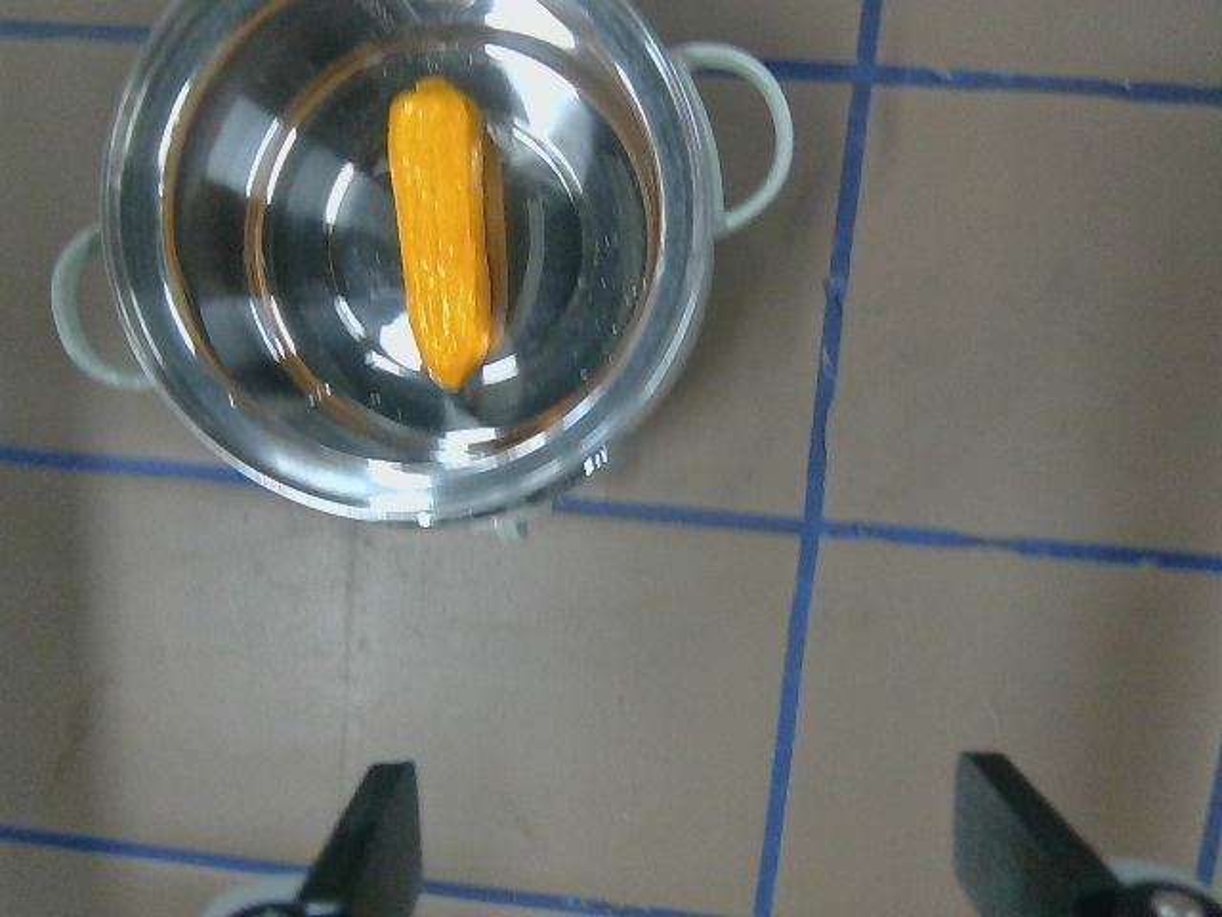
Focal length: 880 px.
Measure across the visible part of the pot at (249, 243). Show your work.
Real span ≈ 24.2 cm
Opposite edges: (120, 103), (688, 349)
Span in pixels = √((688 - 120)² + (349 - 103)²) = 619 px
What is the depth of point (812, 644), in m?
0.48
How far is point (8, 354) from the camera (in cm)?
50.1
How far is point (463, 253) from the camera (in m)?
0.39
